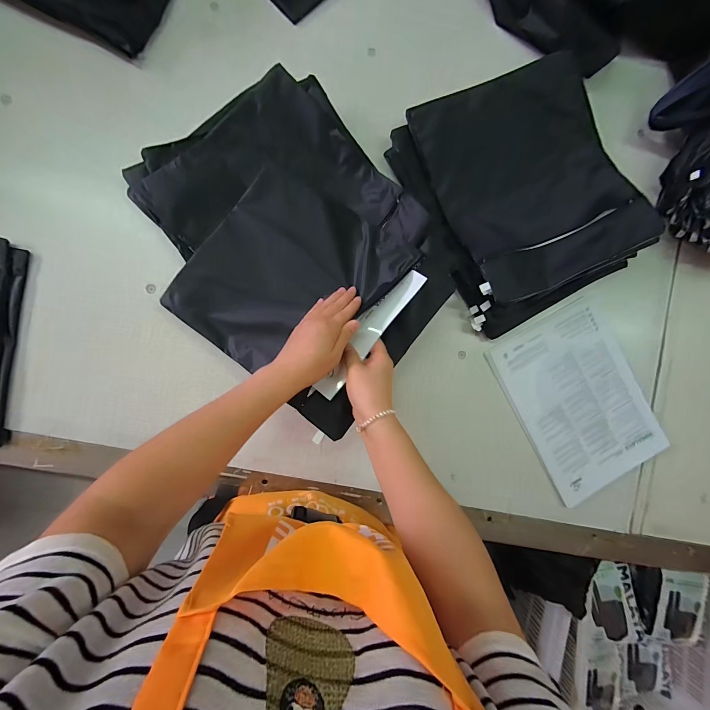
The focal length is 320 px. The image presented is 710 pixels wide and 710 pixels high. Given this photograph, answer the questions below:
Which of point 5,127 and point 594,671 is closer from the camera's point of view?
point 5,127

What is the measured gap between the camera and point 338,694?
0.180 meters

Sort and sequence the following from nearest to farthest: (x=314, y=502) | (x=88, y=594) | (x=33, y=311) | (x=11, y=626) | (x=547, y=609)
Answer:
(x=11, y=626)
(x=88, y=594)
(x=314, y=502)
(x=33, y=311)
(x=547, y=609)

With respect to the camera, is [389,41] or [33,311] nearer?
[33,311]

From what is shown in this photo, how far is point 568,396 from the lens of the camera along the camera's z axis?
528 mm

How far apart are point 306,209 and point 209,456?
13.67 inches

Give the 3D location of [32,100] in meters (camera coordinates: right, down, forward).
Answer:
(-0.456, -0.360, 0.453)

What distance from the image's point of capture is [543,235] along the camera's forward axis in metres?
0.496

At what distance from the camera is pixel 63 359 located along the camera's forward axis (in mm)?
455

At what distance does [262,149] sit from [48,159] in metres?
0.299

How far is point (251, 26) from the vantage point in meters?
0.496

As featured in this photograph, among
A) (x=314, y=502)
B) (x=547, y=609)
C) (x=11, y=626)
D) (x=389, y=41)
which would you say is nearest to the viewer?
(x=11, y=626)

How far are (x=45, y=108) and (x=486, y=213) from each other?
660 mm

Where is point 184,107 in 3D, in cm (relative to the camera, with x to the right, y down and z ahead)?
(-26.1, -37.8, 48.9)

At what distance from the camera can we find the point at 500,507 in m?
0.516

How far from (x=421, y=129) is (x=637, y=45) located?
0.416 metres

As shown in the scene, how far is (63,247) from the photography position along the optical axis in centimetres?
45.8

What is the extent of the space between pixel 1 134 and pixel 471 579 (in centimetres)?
80.9

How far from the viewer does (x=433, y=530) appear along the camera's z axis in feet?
1.052

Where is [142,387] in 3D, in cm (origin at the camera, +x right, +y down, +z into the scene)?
(-31.2, 4.8, 46.9)

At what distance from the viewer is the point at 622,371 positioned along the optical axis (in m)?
0.538

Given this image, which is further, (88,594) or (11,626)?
(88,594)

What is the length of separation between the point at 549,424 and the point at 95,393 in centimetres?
70.1
